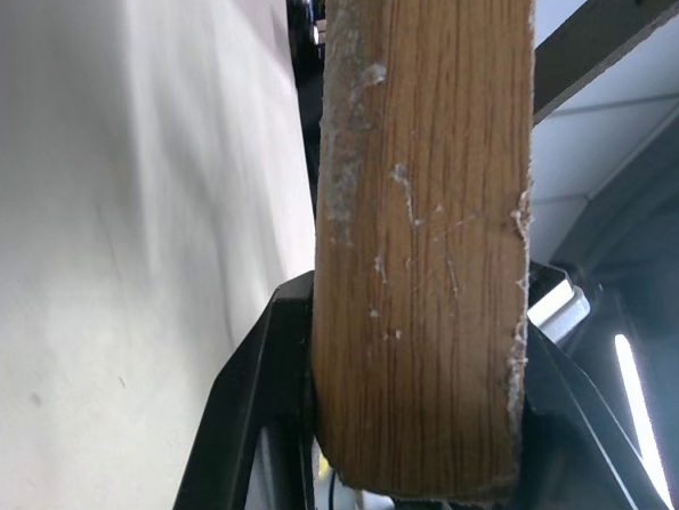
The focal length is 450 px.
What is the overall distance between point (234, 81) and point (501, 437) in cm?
34.9

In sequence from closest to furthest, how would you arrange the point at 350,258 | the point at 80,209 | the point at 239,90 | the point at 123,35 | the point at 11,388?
the point at 350,258 < the point at 11,388 < the point at 80,209 < the point at 123,35 < the point at 239,90

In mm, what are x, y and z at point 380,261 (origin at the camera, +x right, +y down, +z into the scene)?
(5, 1, 58)

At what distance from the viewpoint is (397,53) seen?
0.059 m

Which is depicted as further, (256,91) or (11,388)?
(256,91)

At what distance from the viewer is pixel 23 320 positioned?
0.112 meters

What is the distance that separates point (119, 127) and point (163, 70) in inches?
2.46

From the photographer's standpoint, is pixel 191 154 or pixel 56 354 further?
pixel 191 154

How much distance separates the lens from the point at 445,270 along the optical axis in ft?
0.187

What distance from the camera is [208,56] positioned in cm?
29.7

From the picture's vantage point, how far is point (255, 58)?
1.385 feet

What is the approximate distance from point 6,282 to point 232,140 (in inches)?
9.15

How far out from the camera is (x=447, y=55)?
5.9cm

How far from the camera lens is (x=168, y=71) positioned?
0.767 feet

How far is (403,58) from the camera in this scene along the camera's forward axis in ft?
0.195

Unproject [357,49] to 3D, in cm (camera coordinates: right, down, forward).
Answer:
(0.2, -2.8, 6.1)

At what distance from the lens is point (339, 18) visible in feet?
0.209

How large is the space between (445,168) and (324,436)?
3.9 centimetres

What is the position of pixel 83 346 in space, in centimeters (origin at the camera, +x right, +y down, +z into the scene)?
(-7.7, 2.8, 13.5)

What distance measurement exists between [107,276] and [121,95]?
0.081 metres

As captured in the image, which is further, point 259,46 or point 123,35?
point 259,46

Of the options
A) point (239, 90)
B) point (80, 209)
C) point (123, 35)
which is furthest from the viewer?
point (239, 90)

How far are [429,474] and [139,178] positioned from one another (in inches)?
6.90
